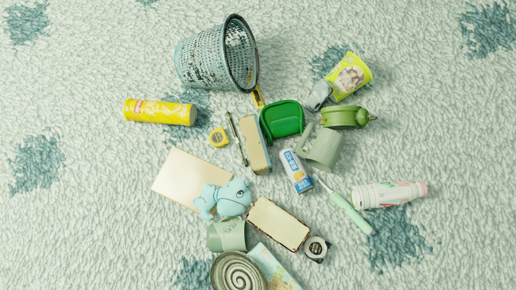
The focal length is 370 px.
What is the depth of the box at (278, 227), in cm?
101.2
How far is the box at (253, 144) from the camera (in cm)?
106.9
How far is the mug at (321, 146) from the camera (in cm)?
104.5
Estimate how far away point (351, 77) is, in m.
1.032
